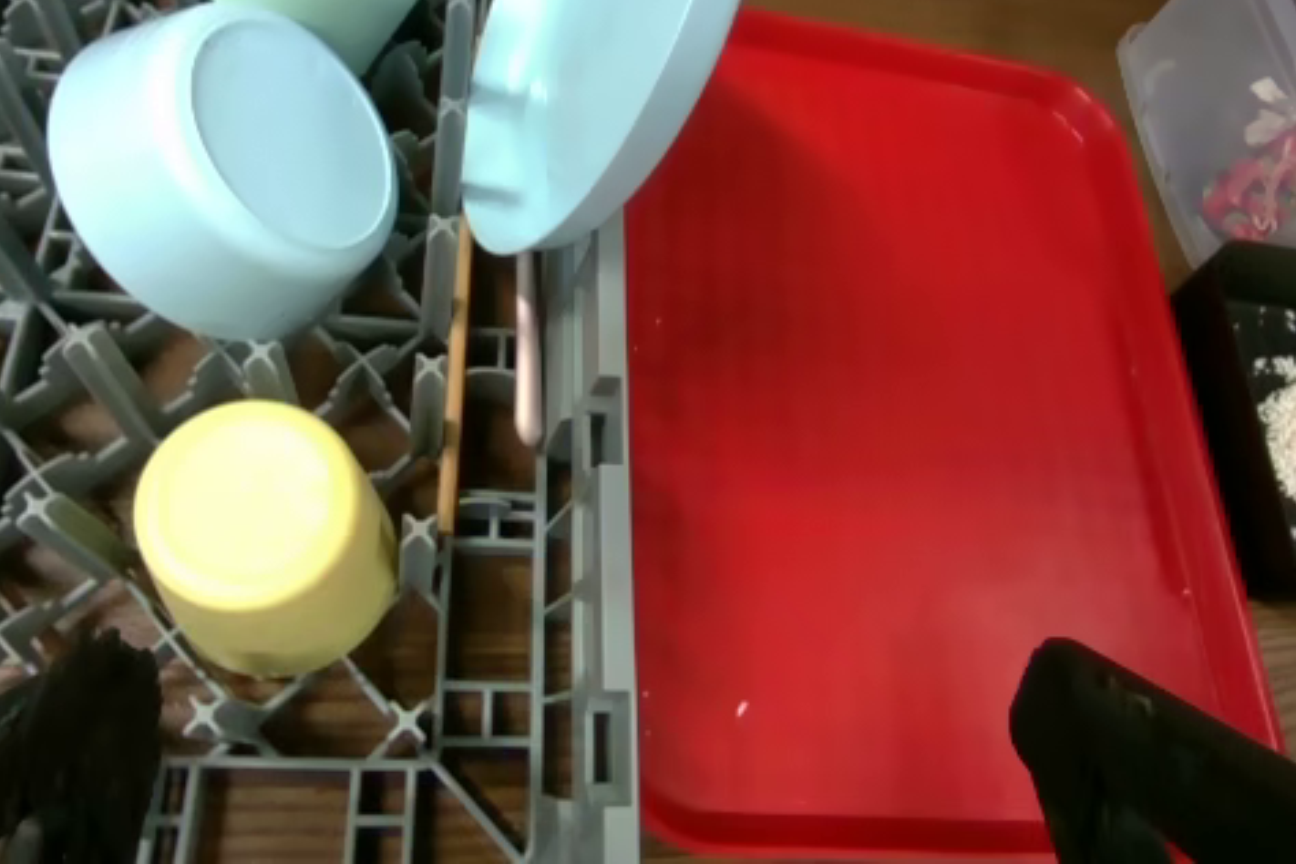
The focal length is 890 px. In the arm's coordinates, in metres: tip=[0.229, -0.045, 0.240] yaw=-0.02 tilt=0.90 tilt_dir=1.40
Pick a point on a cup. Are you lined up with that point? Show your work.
Cup: pixel (266, 537)
Spot straight below the gripper: (457, 748)
Offset right in the image ≈ -0.058 m
Offset up in the image ≈ 0.046 m
Image right, in the arm's axes = (cos(yaw), sin(yaw)) = (cos(-0.02), sin(-0.02)) = (1.000, -0.020)
Image up, in the arm's axes = (-sin(yaw), cos(yaw)) = (0.020, 1.000)
Move = offset right × image right + offset up × image up = -0.058 × (1.000, -0.020) + 0.046 × (0.020, 1.000) = (-0.057, 0.047) m
Target = tip + move = (0.229, -0.045) + (-0.057, 0.047) = (0.172, 0.002) m
Distance to move = √((-0.057)² + 0.047²) = 0.074 m
Lined up (within 0.02 m)? 0.074 ≥ 0.02, so no
